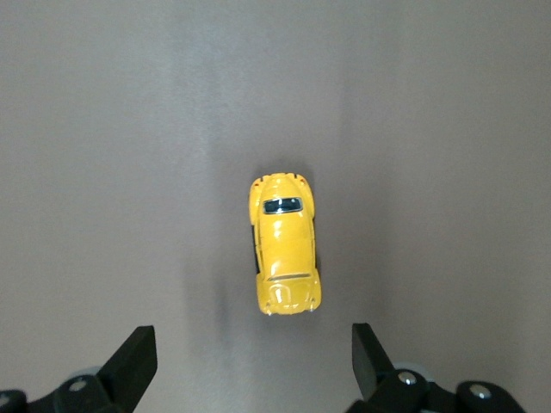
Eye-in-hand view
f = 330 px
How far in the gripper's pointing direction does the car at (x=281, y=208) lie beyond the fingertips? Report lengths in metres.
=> That'd be 0.074 m.
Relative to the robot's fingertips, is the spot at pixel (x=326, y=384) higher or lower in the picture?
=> In the picture, the spot at pixel (x=326, y=384) appears lower than the robot's fingertips.
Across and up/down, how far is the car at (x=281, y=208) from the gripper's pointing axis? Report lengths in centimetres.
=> To center the car at (x=281, y=208) on the tool axis, the gripper moves 1.5 cm to the right and 5.1 cm up.
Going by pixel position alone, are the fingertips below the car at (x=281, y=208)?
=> Yes.
